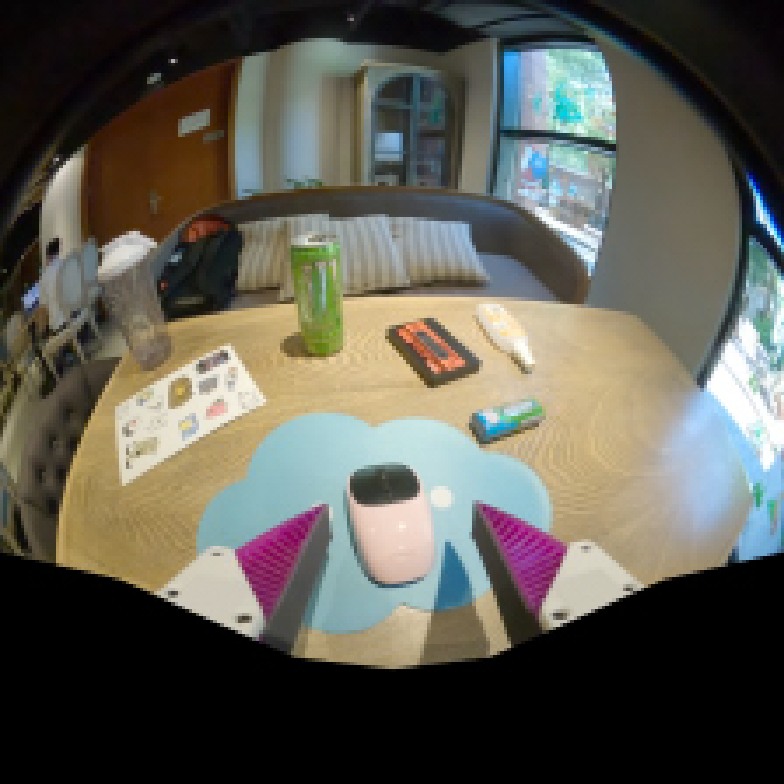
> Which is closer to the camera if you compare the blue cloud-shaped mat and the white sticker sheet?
The blue cloud-shaped mat
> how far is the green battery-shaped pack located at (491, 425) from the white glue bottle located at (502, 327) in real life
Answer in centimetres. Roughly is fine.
21 centimetres
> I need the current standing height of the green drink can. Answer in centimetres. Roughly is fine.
15 centimetres
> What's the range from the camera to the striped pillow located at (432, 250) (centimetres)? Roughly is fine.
108 centimetres
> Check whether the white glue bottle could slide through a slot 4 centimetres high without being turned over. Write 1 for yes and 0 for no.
1
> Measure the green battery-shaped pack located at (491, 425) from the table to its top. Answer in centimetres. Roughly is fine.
2 centimetres
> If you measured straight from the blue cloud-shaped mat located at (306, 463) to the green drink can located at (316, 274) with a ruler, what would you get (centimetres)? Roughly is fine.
20 centimetres
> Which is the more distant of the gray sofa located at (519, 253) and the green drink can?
The gray sofa
